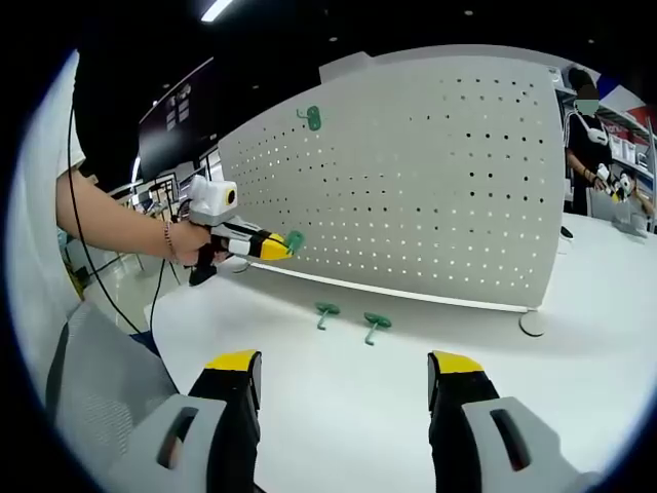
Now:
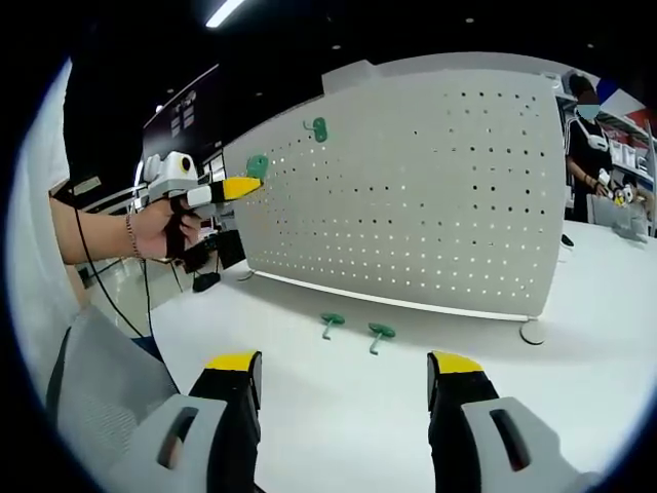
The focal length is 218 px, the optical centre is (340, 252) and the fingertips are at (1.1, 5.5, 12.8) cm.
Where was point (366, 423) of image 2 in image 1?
[362, 416]
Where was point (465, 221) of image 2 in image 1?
[462, 208]
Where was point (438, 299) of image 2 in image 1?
[435, 288]
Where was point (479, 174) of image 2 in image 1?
[476, 160]
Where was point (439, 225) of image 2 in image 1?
[435, 212]
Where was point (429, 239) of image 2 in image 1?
[425, 227]
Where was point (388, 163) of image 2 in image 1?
[383, 149]
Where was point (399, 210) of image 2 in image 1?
[395, 197]
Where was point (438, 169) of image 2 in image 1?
[434, 156]
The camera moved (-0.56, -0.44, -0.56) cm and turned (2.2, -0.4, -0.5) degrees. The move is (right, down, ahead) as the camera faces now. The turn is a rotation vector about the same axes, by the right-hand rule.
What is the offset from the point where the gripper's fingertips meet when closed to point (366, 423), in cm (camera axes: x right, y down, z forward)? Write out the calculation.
Match in image 1: (362, 416)
Lens distortion: too large to triangulate
Depth by eye ≈ 17.7 cm
Right of the camera ≈ 2.8 cm
Down from the camera ≈ 18.2 cm
From the fingertips = (right, down, depth) - fingertips = (2.8, 18.2, 17.7) - (1.1, 5.5, 12.8) = (1.7, 12.7, 4.9) cm
Between the fingers? no
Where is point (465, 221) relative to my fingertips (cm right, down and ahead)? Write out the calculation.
Match in image 1: (462, 208)
Lens distortion: too large to triangulate
Depth by eye ≈ 26.3 cm
Right of the camera ≈ 17.2 cm
Down from the camera ≈ -4.3 cm
From the fingertips = (right, down, depth) - fingertips = (17.2, -4.3, 26.3) - (1.1, 5.5, 12.8) = (16.1, -9.8, 13.5) cm
Between the fingers? no
